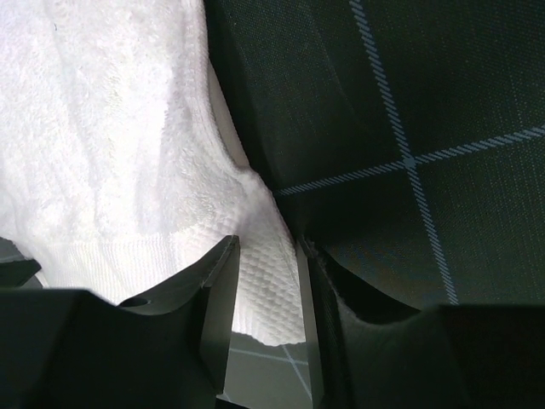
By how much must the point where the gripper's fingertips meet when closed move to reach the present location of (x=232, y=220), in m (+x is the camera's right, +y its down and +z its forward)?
(-0.017, -0.010, 0.009)

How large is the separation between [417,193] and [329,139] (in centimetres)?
3.5

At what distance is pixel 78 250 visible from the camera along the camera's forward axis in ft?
0.905

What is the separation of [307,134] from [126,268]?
0.187 m

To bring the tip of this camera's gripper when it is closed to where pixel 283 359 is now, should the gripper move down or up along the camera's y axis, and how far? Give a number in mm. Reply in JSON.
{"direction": "down", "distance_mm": 80}

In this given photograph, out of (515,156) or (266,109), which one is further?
(266,109)

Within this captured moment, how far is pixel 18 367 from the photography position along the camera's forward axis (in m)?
0.030

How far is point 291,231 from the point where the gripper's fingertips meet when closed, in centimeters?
1.2

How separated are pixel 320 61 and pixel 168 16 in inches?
2.44

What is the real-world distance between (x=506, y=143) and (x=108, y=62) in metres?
0.161

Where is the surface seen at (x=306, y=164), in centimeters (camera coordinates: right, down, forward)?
(1.3, -1.5, 13.0)

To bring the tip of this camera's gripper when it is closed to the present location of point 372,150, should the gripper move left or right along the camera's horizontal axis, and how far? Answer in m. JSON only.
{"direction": "right", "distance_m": 0.036}

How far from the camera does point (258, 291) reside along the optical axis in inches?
6.77

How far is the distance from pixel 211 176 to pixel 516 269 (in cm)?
12.1

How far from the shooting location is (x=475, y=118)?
93mm

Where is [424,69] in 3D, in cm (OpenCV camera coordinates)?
(4.3, -3.8, 9.4)

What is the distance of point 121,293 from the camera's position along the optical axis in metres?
0.271

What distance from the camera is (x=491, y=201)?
0.101 metres

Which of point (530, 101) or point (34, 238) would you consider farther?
point (34, 238)

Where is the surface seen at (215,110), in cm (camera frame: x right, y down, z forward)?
(-2.4, -3.8, 13.6)

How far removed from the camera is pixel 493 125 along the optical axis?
0.300ft

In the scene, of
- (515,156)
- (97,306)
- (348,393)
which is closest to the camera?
(97,306)

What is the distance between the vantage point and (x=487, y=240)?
0.352 feet

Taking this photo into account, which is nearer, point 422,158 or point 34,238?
point 422,158

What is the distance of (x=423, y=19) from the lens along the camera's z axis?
88 millimetres

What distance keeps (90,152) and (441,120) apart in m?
0.188

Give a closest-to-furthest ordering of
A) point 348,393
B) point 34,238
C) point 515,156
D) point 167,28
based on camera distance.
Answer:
point 348,393 < point 515,156 < point 167,28 < point 34,238
